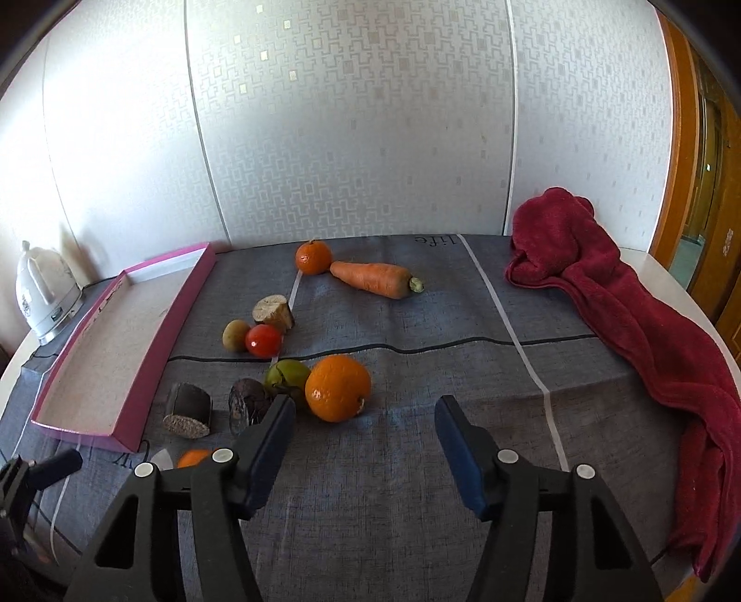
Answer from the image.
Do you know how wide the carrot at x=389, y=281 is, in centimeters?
2.8

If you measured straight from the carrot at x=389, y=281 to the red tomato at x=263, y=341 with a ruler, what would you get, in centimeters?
11.7

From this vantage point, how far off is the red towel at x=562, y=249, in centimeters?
24.5

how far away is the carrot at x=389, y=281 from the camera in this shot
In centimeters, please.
24.4

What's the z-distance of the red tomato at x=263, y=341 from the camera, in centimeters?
20.8

